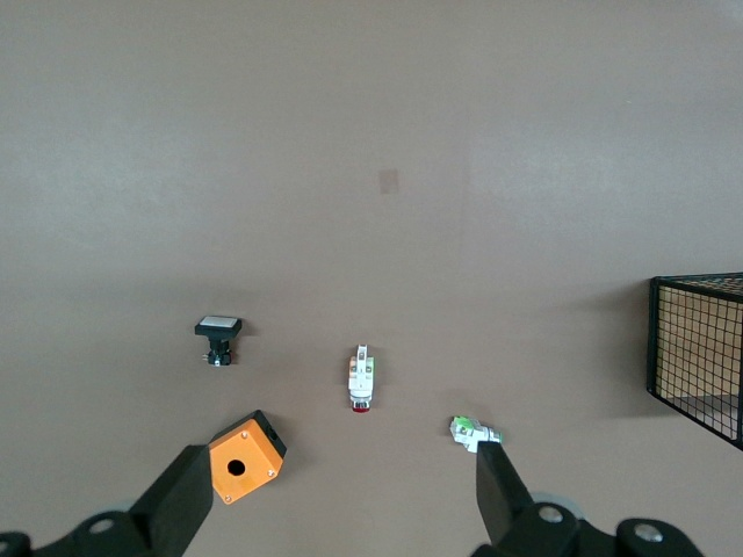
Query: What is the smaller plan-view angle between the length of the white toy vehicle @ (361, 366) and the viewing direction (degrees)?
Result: About 4 degrees.
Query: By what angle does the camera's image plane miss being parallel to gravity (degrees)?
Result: About 82 degrees.
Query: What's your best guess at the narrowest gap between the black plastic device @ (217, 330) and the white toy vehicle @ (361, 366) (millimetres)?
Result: About 144 millimeters.
